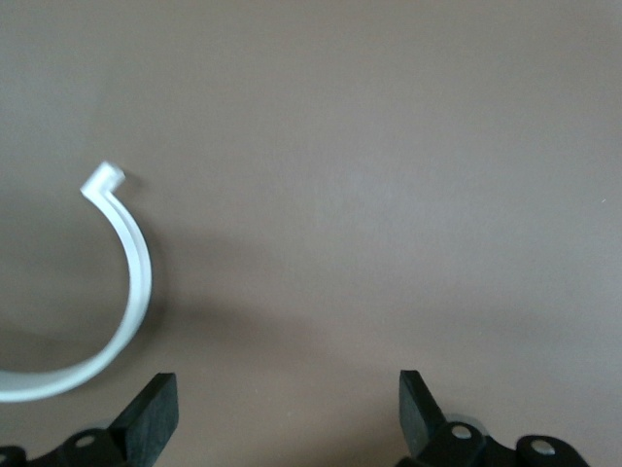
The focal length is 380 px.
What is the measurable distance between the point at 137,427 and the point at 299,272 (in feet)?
0.627

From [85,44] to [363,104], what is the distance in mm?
207

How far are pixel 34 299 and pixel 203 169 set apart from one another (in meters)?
0.154

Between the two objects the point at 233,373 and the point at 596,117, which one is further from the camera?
the point at 596,117

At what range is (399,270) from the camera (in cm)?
31.3

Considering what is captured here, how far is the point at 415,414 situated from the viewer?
4.88 inches

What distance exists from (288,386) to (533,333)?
0.223 m

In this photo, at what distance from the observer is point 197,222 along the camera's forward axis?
0.285 meters

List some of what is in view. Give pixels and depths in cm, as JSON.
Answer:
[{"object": "strip", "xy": [139, 287], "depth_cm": 26.5}]

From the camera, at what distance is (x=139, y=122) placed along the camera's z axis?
0.274 meters

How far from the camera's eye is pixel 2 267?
267 mm

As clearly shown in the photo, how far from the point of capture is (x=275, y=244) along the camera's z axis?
0.296m

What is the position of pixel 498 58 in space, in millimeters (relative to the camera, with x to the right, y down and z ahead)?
(154, -150, 313)

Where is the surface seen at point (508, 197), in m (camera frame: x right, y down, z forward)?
(0.168, -0.034, 0.324)

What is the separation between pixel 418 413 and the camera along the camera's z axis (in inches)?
4.76

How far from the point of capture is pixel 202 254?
28.8 cm

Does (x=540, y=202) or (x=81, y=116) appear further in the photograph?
(x=540, y=202)

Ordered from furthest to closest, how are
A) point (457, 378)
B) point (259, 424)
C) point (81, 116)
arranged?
point (457, 378), point (259, 424), point (81, 116)
